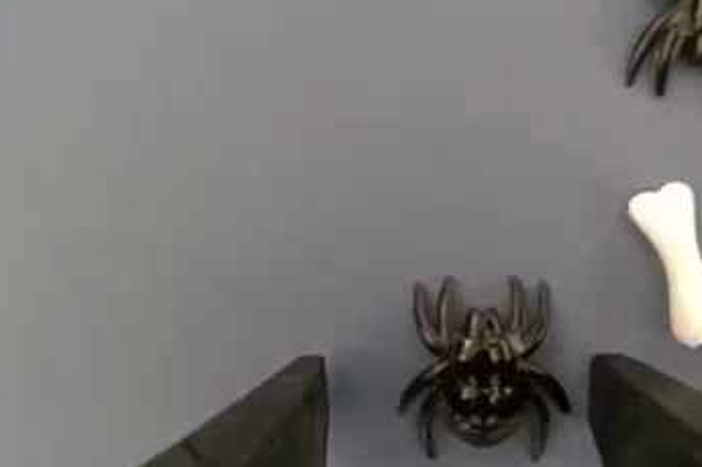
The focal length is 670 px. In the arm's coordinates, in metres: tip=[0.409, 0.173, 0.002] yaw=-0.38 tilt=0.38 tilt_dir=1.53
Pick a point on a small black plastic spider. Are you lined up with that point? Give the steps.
Small black plastic spider: at (484, 370)
Going straight down, the gripper lands at: (463, 395)
Offset right in the image ≈ 0.004 m
Offset up in the image ≈ 0.005 m
Image right, in the arm's axes = (cos(yaw), sin(yaw)) = (cos(-0.38), sin(-0.38)) = (0.929, -0.371)
Image up, in the arm's axes = (-sin(yaw), cos(yaw)) = (0.371, 0.929)
Move = offset right × image right + offset up × image up = 0.004 × (0.929, -0.371) + 0.005 × (0.371, 0.929) = (0.006, 0.003) m
New position = tip + move = (0.409, 0.173) + (0.006, 0.003) = (0.415, 0.176) m
Distance to move = √(0.006² + 0.003²) = 0.007 m
Lined up (within 0.02 m)? 0.007 < 0.02, so yes
